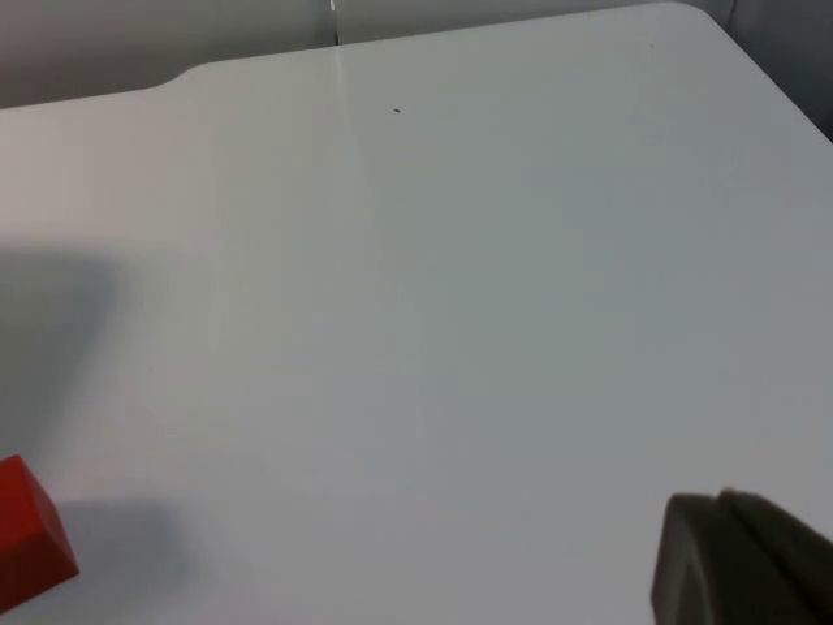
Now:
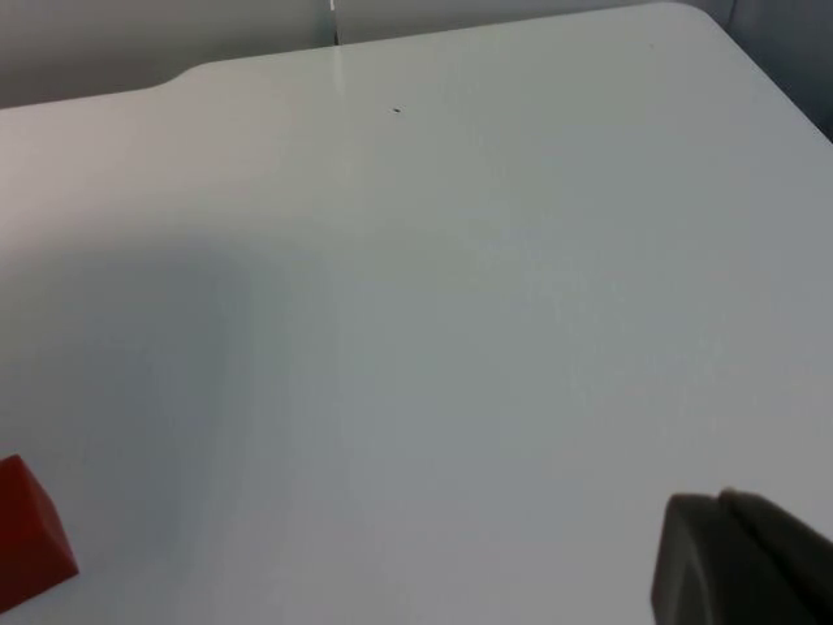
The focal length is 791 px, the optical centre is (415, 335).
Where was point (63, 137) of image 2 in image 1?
[63, 137]
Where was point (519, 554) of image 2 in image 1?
[520, 554]
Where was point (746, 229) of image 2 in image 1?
[746, 230]
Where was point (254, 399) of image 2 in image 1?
[254, 399]
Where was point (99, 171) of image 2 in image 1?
[99, 171]
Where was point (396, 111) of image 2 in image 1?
[396, 111]
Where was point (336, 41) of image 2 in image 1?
[336, 40]
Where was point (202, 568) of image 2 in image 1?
[203, 568]
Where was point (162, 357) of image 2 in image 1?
[162, 357]
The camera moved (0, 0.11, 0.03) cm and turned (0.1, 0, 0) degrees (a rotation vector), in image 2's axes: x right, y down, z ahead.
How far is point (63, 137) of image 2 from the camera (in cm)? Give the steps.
Match in image 1: (63, 137)
Lens distortion: small
Without the rotation = (63, 137) rotated by (-0.1, 0, 0) degrees = (63, 138)
Parallax in y = 138 - 137 = 1 px, too small to triangulate
Estimated depth: about 65.3 cm
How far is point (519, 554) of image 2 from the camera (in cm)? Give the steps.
Match in image 1: (520, 554)
Lens distortion: small
Without the rotation = (520, 554) rotated by (-0.1, 0, 0) degrees = (520, 555)
Parallax in x = 520 - 519 = 1 px, too small to triangulate
Estimated depth: about 40.8 cm
